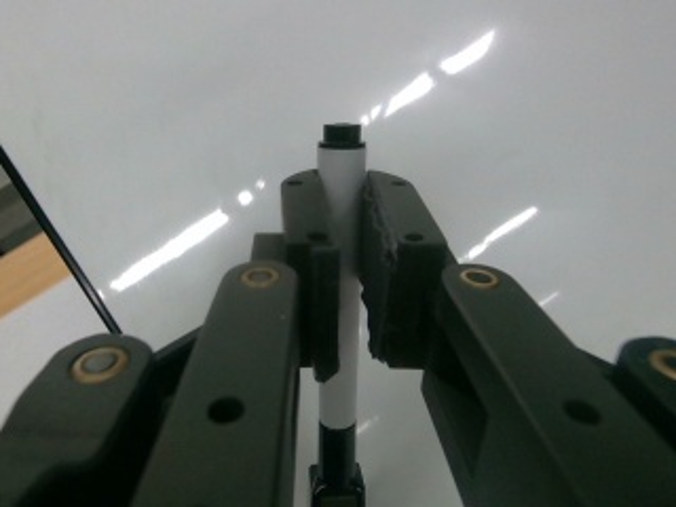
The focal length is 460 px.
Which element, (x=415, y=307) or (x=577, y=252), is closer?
(x=415, y=307)

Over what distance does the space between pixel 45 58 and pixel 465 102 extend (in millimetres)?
133

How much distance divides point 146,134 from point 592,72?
0.489 feet

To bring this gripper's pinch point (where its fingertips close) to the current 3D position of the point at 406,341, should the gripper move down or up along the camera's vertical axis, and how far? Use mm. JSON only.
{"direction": "down", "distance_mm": 22}

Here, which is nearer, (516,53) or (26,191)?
(26,191)

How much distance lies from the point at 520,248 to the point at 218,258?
0.099 m

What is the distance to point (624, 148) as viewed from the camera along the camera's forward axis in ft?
0.530

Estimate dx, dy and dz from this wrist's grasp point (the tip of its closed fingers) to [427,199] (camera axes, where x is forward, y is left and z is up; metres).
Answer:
(0.044, -0.030, 0.013)

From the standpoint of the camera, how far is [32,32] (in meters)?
0.133

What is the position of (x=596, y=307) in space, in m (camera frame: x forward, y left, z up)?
(0.161, -0.088, -0.018)

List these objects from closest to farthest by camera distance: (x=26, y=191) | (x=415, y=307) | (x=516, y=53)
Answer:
(x=415, y=307)
(x=26, y=191)
(x=516, y=53)

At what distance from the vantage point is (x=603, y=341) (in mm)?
162

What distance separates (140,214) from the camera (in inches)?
5.44

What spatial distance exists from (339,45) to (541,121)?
0.237 feet

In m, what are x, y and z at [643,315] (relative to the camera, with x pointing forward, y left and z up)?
(0.164, -0.106, -0.022)

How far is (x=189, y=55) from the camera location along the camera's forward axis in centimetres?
14.0

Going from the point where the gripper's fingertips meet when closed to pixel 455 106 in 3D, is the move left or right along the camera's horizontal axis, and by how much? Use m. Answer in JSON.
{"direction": "right", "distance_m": 0.040}

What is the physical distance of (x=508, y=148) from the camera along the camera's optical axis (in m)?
0.155

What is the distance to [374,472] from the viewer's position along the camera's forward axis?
0.155 metres

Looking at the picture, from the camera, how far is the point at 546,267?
0.519 ft

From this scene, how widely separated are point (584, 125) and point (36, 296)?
0.349 meters

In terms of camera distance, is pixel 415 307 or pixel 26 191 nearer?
pixel 415 307

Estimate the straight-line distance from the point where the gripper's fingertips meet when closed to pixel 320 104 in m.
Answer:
0.058

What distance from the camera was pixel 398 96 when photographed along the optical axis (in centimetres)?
15.0

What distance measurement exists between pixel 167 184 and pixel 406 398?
0.104m

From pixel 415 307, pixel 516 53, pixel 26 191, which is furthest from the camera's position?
pixel 516 53

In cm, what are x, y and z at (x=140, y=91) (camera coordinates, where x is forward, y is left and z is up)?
(13.8, 6.1, 5.0)
